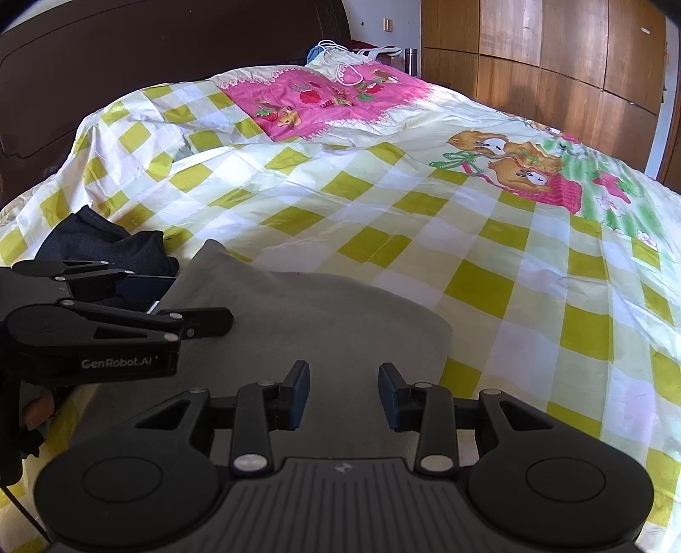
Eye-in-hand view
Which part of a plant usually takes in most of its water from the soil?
The roots usually take in most of a plant's water from the soil.
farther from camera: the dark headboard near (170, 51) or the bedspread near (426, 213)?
the dark headboard
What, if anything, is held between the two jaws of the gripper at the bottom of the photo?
Nothing; the jaws are open
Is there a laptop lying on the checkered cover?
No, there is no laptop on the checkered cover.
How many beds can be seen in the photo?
One
